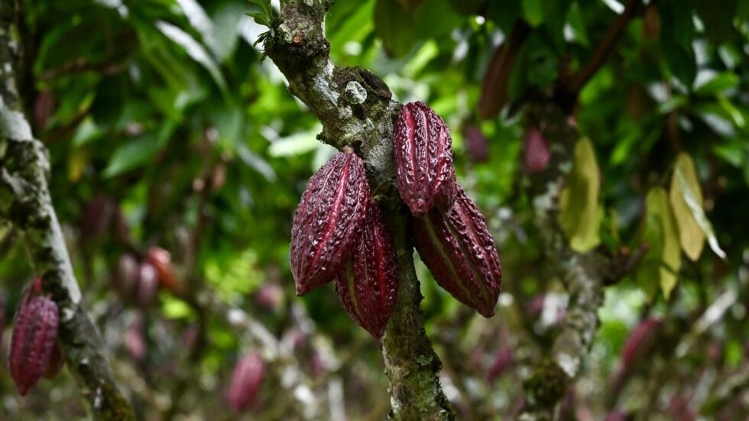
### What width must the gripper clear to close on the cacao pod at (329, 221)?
Roughly 0.08 m.

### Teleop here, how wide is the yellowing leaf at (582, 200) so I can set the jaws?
Roughly 0.07 m.

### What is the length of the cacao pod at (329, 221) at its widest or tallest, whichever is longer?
Roughly 0.18 m.

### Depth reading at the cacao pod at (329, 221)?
Roughly 1.33 m.

